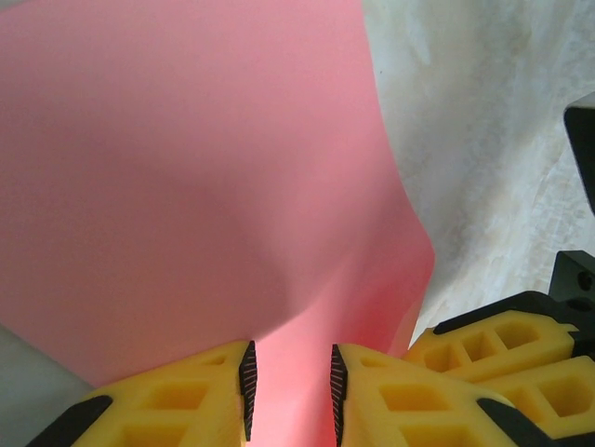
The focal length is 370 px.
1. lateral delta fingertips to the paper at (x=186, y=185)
22mm to the left
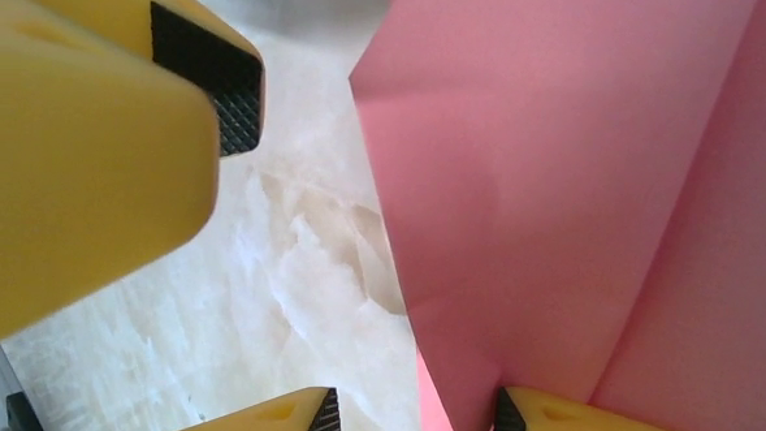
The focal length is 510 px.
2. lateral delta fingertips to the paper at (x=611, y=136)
28mm to the right
